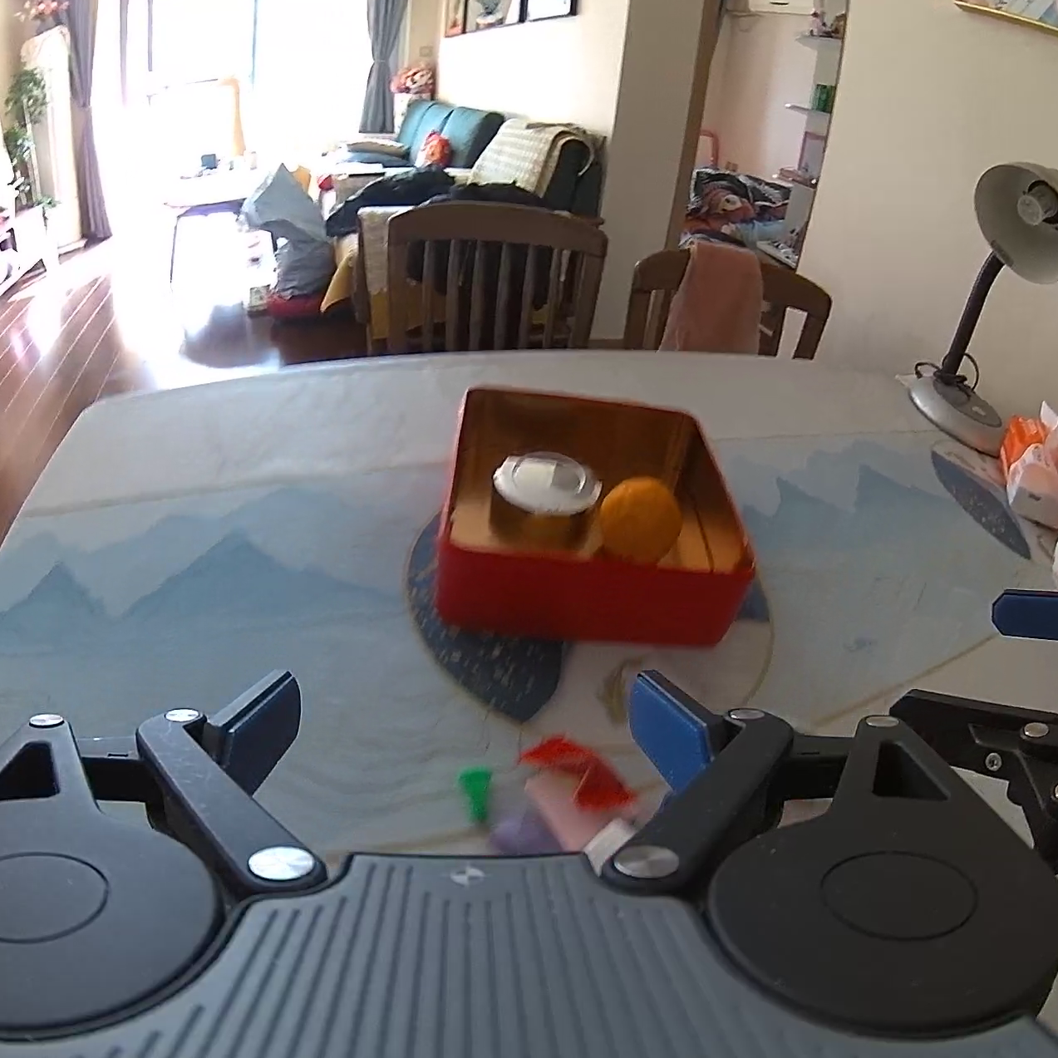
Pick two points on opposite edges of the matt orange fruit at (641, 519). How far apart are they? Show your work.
Real size ≈ 5.4 cm
Edges: (599, 507), (681, 531)
Size in the image = √((681 - 599)² + (531 - 507)²) = 85 px
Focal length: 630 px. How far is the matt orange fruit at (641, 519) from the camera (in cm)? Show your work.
Depth = focal length · real size / size in the image = 630 · 5.4 / 85 = 40.0 cm
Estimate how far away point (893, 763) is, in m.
0.08
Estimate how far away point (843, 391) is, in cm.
67.6
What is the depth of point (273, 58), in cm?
331.4
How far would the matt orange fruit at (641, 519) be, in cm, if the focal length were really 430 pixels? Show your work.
Depth = focal length · real size / size in the image = 430 · 5.4 / 85 = 27.3 cm
